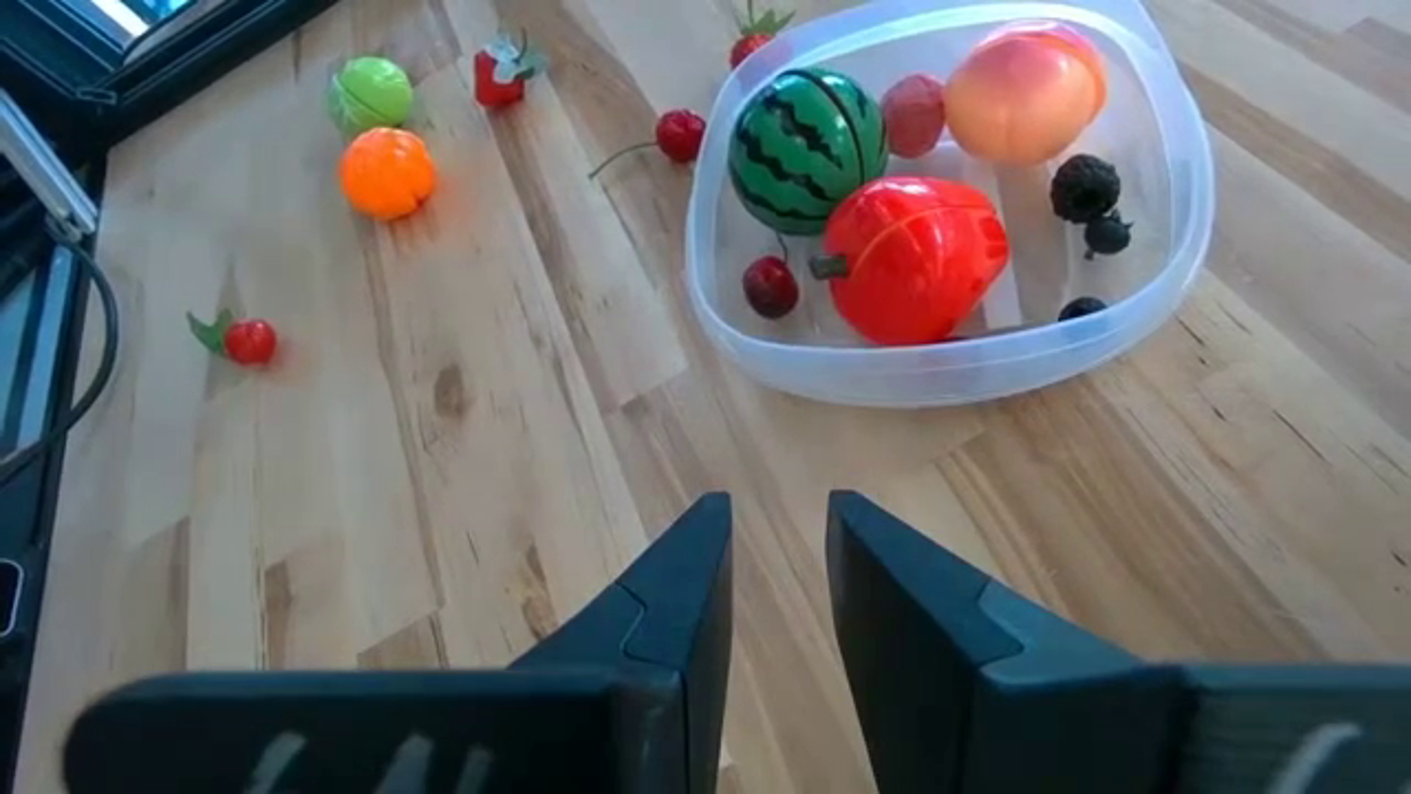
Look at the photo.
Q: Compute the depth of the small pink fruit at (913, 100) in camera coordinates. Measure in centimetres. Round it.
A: about 30 cm
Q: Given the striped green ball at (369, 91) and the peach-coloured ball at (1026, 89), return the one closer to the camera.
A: the peach-coloured ball
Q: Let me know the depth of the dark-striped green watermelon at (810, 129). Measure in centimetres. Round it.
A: about 27 cm
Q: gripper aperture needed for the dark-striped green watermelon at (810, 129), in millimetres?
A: about 62 mm
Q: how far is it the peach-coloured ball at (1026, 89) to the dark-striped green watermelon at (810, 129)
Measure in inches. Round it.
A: about 3 in
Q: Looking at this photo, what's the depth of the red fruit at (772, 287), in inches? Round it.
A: about 11 in
